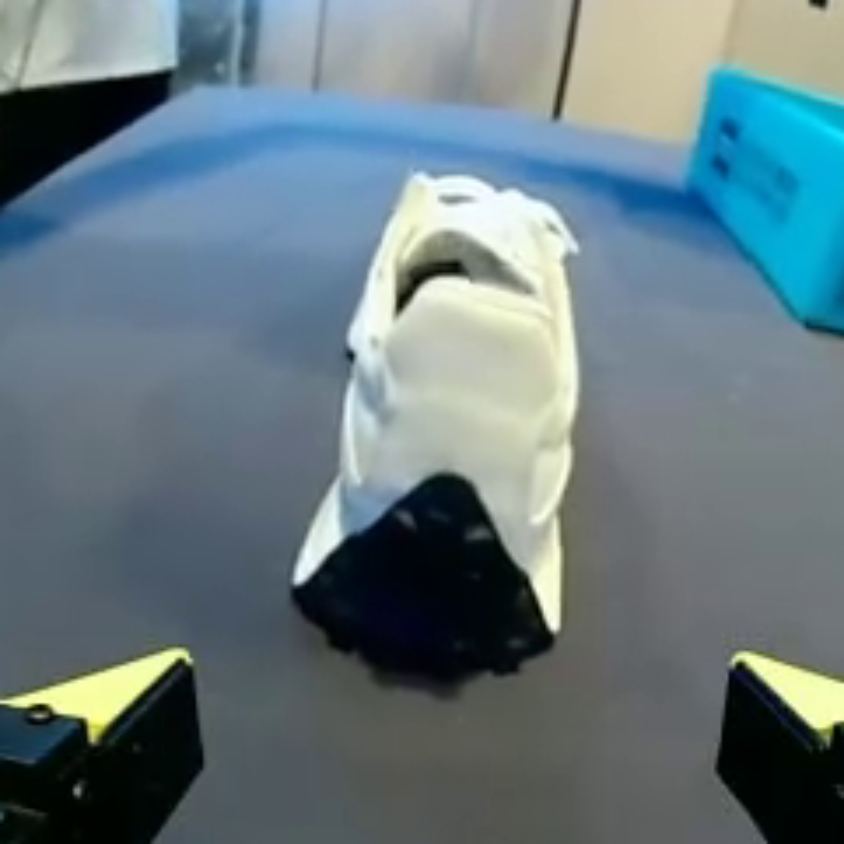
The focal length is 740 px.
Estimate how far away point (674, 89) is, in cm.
207.0
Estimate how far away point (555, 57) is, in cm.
187.5
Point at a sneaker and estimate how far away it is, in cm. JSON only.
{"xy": [446, 418], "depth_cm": 18.7}
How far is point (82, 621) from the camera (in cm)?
22.0
